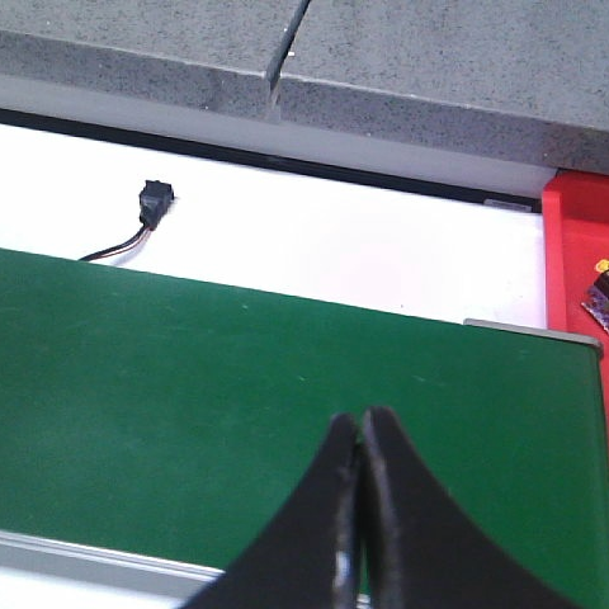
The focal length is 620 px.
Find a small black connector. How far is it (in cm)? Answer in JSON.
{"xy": [155, 196], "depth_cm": 47.5}
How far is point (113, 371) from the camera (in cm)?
31.9
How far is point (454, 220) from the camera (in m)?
0.50
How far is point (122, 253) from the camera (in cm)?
45.4
